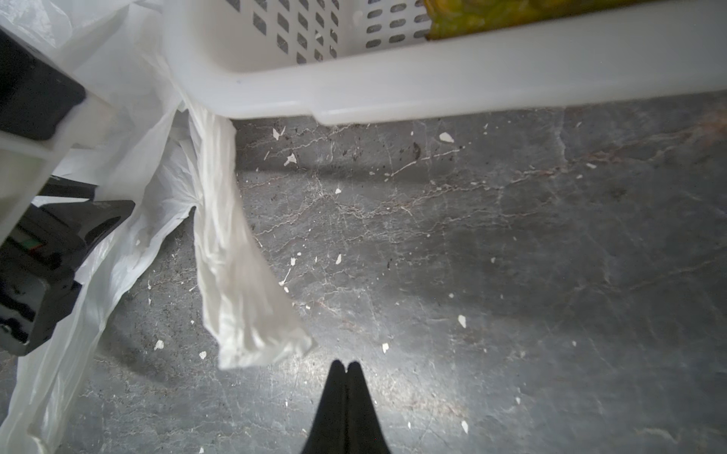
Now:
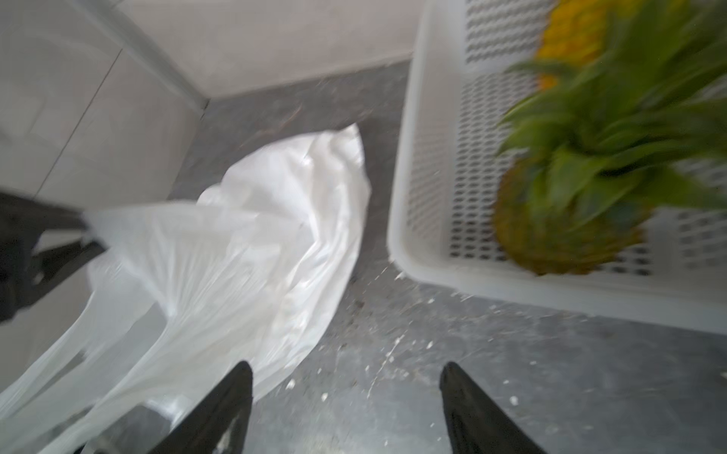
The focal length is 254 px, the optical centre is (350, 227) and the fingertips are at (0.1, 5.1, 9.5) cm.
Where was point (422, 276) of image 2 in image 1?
[237, 103]
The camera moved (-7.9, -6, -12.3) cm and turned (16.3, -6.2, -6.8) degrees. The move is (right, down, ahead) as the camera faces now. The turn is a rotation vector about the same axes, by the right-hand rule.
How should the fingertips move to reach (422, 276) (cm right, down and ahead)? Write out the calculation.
In image 1: (237, 103)
Lens distortion: small
Without the rotation = (237, 103) rotated by (-16.3, 6.2, 6.8) degrees = (287, 177)
Disparity in x = 287 - 422 = -135 px
Pixels from centre = 287 - 350 = -63 px
Depth = (focal length · move right - pixels from centre · move ahead) / disparity = (254 · (-7.9) - (-63) · (-12.3)) / (-135) = (-2006.6 - 774.9) / (-135) = -2781.5 / (-135) = 20.6 cm
Right of the camera ≈ 5.8 cm
Down from the camera ≈ 3.7 cm
From the fingertips = (right, down, depth) - fingertips = (5.8, 3.7, 20.6) - (0.1, 5.1, 9.5) = (5.7, -1.4, 11.1) cm
Between the fingers? no
